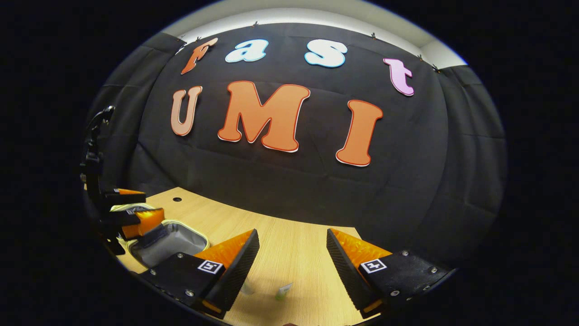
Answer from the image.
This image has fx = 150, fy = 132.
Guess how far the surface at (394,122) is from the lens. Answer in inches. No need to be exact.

Estimated at 19 in.

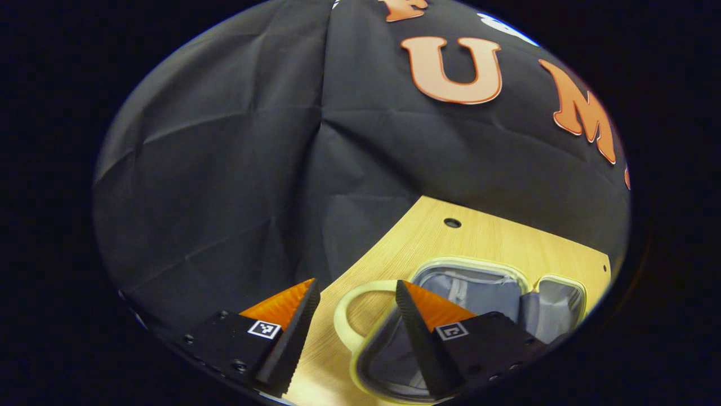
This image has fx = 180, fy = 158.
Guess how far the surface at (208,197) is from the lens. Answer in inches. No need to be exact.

Estimated at 15 in.

